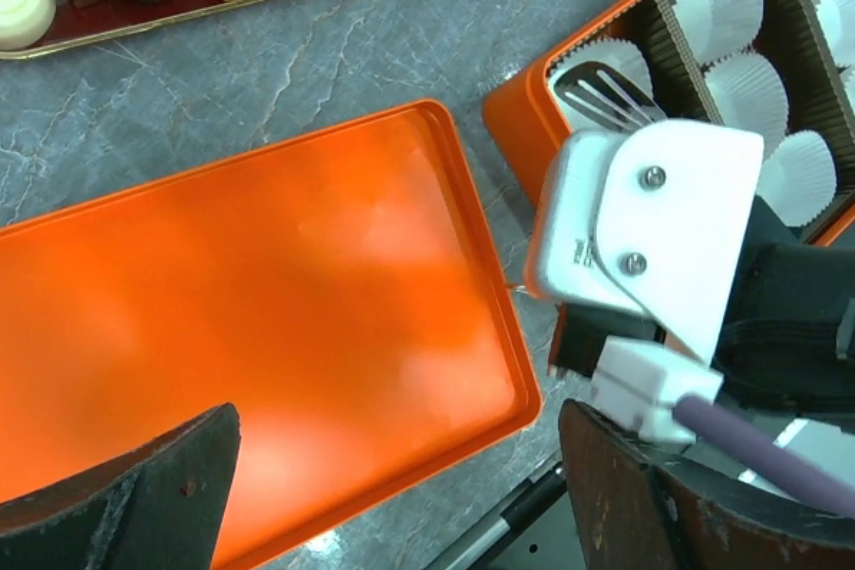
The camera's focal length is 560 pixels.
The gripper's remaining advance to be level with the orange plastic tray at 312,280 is 0.144 m.
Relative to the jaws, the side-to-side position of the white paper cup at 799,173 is 0.272 m right.
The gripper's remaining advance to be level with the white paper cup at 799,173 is 0.252 m.
